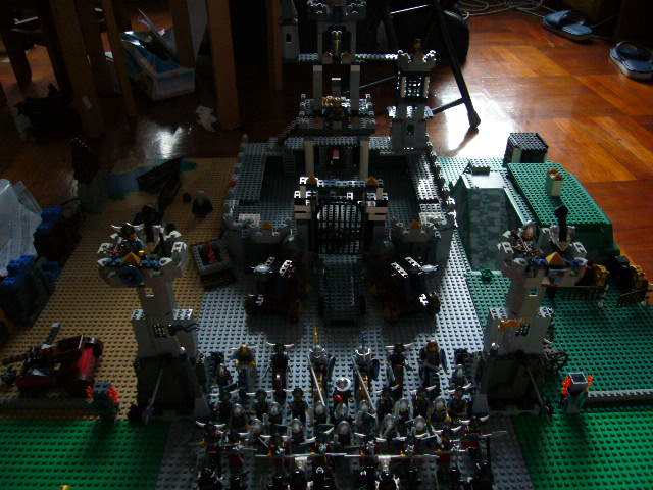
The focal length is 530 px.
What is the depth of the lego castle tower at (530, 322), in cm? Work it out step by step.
Endpoints: (558, 207), (523, 412)
True size ≈ 22.2 cm
Size in the image = √((558 − 523)² + (412 − 207)²) = 208 px
Distance = focal length × true size / size in the image = 530 × 22.2 / 208 = 56.6 cm
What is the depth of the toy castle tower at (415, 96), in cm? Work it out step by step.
Endpoints: (417, 41), (409, 150)
True size ≈ 19.2 cm
Size in the image = √((417 − 409)² + (150 − 41)²) = 109 px
Distance = focal length × true size / size in the image = 530 × 19.2 / 109 = 93.4 cm
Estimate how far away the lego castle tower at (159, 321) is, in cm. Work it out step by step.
Endpoints: (138, 224), (163, 414)
True size ≈ 20.5 cm
Size in the image = √((163 − 138)² + (414 − 224)²) = 192 px
Distance = focal length × true size / size in the image = 530 × 20.5 / 192 = 56.6 cm
